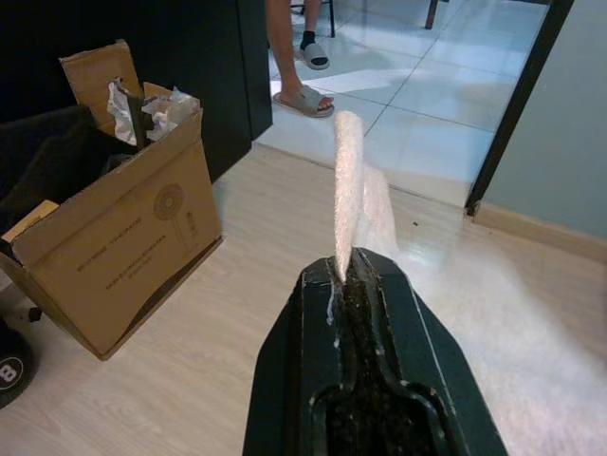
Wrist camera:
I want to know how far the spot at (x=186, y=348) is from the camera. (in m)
0.821 m.

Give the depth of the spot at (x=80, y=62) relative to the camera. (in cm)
68.1 cm.

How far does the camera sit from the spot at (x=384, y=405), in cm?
5.9 cm.

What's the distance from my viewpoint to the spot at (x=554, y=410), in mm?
753 mm.

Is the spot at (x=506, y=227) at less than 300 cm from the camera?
Yes.

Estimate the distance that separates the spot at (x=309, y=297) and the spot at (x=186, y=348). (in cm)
82.6 cm.

